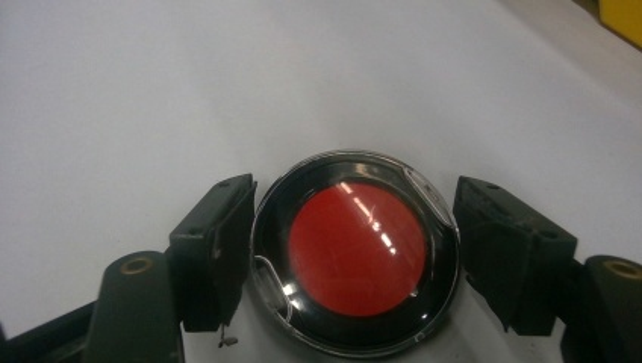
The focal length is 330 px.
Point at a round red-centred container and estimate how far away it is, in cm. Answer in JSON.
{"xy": [355, 263], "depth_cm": 9.3}
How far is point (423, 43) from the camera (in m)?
0.148
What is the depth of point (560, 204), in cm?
11.0
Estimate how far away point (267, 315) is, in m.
0.091
